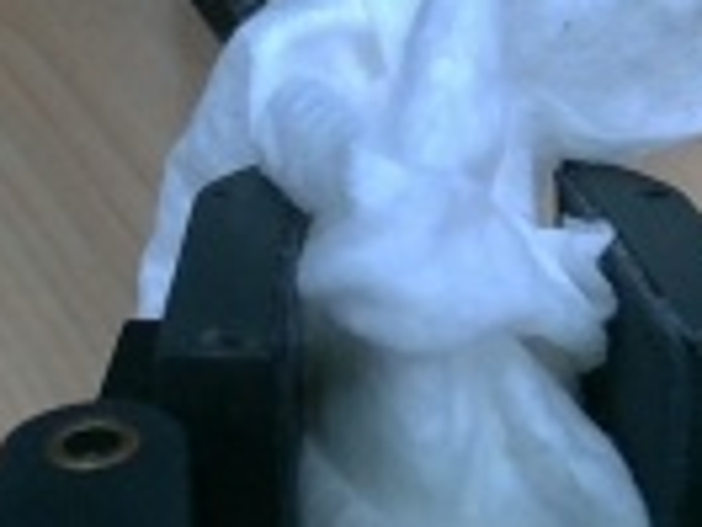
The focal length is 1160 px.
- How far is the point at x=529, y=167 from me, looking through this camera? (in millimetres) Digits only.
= 109
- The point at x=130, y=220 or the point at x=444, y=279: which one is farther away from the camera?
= point at x=130, y=220
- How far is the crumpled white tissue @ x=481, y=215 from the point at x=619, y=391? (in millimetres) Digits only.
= 17
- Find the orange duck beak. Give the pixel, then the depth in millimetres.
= no orange duck beak in this image
